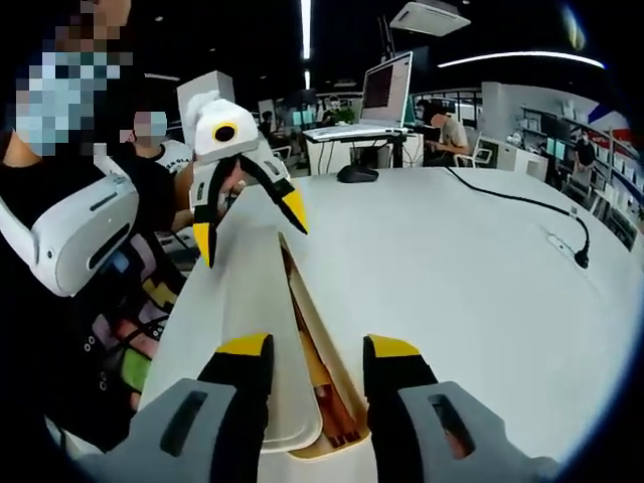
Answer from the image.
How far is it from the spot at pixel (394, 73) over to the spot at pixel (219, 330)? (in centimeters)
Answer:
74.2 centimeters
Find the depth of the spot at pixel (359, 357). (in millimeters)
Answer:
140 millimeters
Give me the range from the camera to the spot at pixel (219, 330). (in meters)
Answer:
0.171 meters
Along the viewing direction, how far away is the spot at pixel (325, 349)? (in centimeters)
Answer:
15.0 centimeters
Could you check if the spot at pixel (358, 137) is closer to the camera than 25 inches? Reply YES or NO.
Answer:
YES
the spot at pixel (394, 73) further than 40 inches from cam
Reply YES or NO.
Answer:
NO
